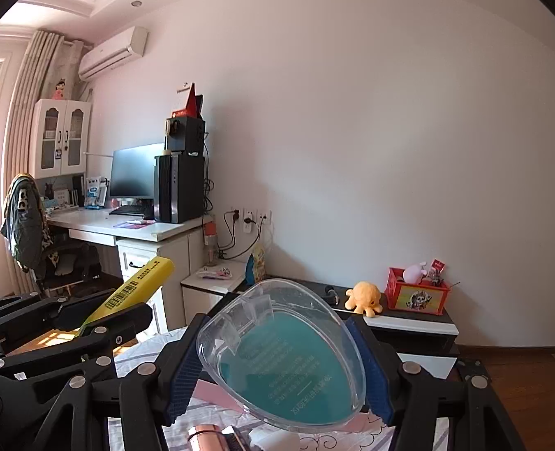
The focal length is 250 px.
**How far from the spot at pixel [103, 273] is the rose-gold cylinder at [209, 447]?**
Around 2.43 m, point to point.

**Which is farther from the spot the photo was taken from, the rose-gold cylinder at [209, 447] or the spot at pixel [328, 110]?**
Farther: the spot at pixel [328, 110]

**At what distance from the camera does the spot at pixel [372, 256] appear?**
1.36 m.

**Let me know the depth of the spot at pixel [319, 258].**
1.44 m.

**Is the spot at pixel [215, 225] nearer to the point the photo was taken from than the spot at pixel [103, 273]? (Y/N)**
Y

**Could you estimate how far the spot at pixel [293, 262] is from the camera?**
Estimated at 1.48 m.

